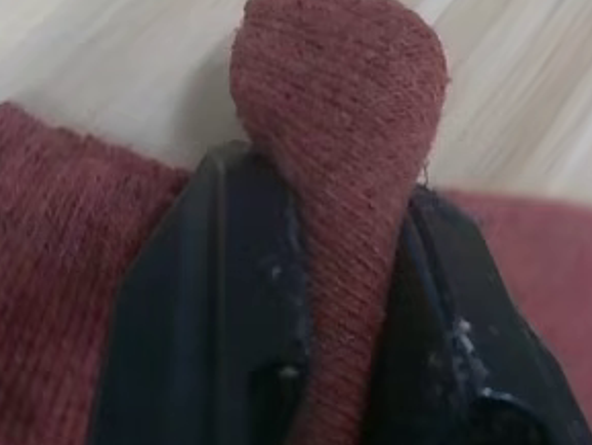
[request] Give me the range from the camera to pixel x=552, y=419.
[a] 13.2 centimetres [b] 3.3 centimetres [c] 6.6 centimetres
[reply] c
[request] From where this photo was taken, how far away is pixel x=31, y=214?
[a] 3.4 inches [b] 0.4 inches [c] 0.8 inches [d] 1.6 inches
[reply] a
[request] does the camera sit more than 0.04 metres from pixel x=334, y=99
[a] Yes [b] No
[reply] a
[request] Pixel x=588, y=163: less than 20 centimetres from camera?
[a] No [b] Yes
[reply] b
